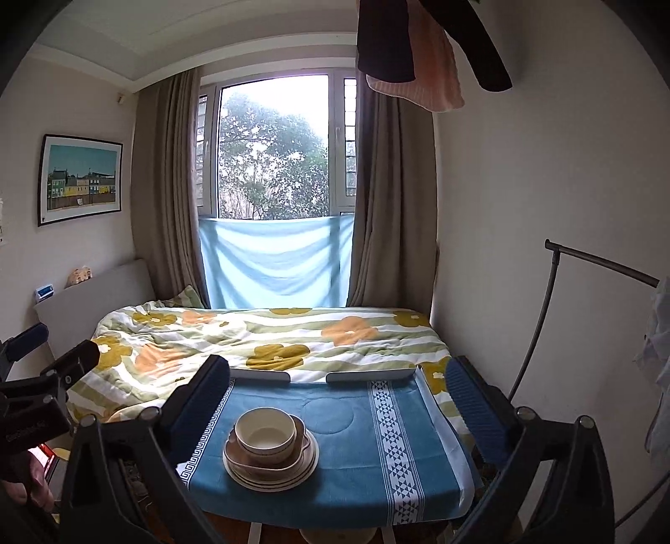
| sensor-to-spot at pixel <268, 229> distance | 1.72 m |
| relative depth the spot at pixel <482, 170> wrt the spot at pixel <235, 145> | -0.64 m |
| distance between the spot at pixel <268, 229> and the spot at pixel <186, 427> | 1.75 m |
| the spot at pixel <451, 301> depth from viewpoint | 1.33 m |
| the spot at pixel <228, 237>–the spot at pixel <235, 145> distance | 0.68 m |
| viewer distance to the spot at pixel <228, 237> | 1.71 m |
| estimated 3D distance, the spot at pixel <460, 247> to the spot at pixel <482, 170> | 0.43 m |
